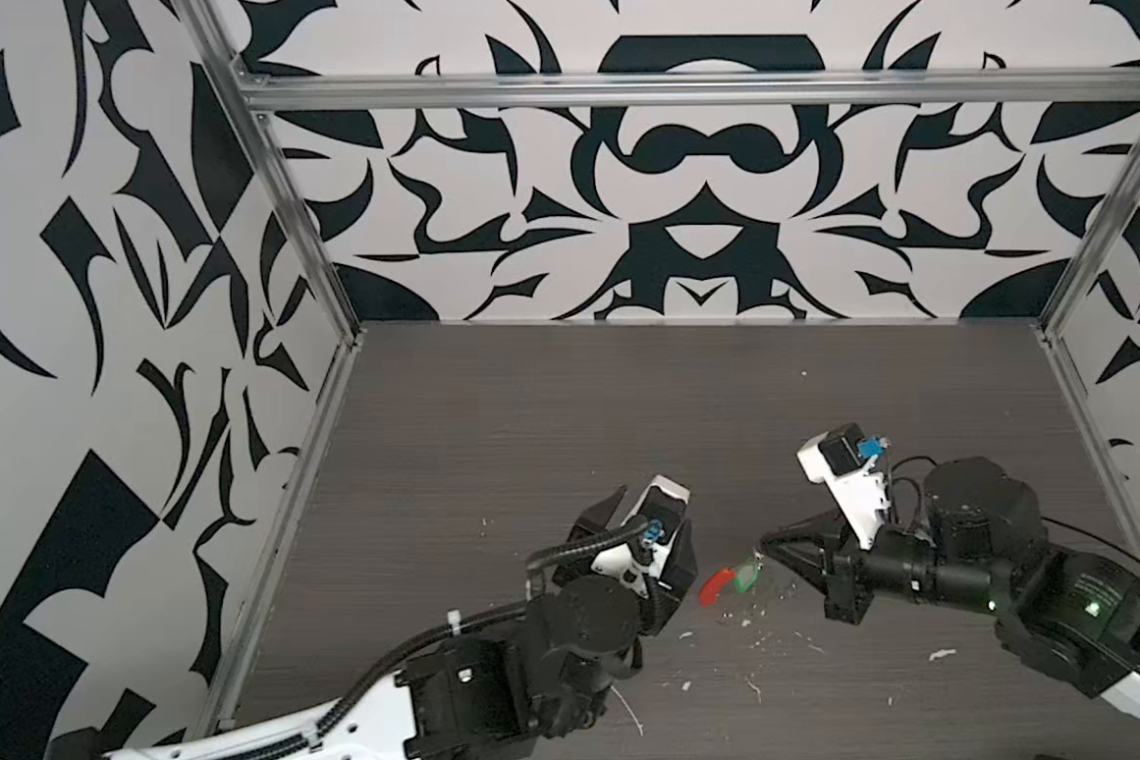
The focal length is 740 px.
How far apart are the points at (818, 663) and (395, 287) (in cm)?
87.3
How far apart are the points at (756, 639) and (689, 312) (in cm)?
57.6
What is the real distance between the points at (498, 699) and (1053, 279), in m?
1.09
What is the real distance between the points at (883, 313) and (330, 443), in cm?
91.0
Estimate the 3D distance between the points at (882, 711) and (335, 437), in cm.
84.4
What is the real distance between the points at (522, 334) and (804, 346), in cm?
47.7
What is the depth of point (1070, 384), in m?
1.22
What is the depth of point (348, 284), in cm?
121.2
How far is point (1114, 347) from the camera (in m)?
1.11
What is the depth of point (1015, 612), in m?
0.51
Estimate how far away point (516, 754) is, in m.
0.51
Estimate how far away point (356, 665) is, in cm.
49.5
